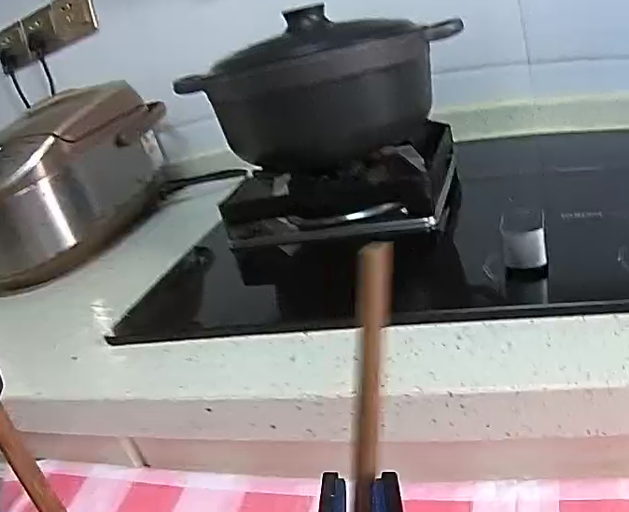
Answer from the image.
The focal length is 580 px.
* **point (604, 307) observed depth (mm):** 339
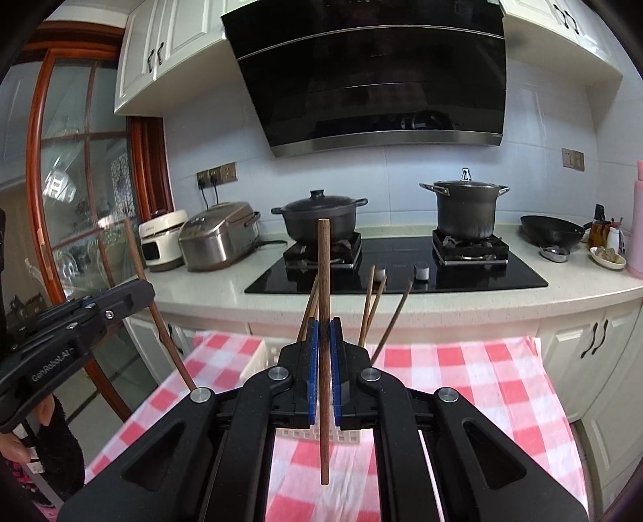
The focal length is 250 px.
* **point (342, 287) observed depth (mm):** 597
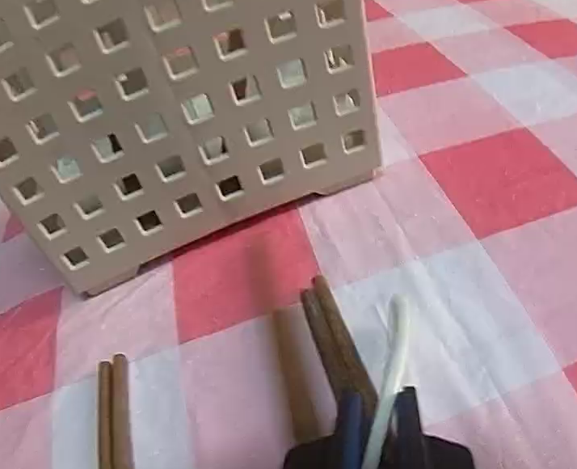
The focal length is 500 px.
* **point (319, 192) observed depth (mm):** 206
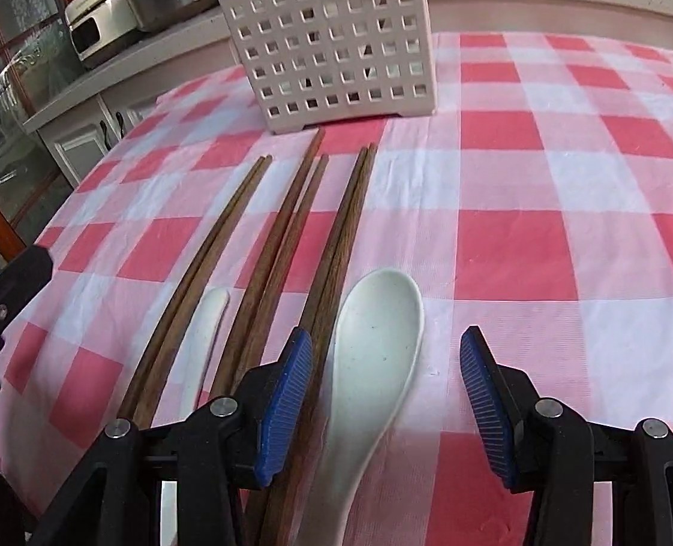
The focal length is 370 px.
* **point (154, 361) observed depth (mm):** 176
